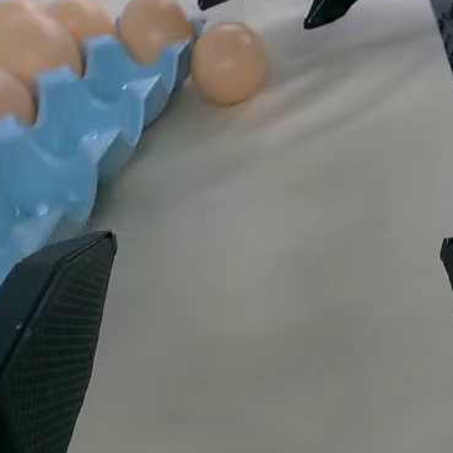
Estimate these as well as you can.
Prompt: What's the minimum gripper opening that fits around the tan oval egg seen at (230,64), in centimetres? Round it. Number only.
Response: 4

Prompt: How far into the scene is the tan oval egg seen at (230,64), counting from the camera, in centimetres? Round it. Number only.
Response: 25

